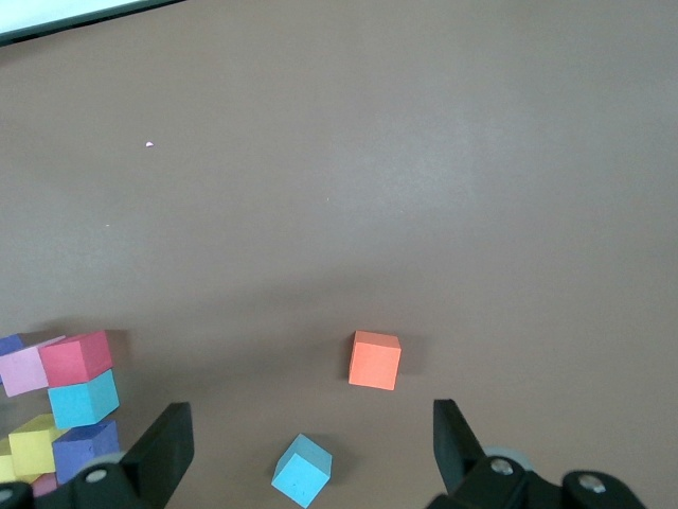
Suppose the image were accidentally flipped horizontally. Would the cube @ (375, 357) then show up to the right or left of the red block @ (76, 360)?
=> Left.
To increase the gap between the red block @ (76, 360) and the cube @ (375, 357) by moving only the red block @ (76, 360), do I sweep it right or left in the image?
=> Left.
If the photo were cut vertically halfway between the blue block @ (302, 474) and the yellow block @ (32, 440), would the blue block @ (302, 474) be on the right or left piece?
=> Right.
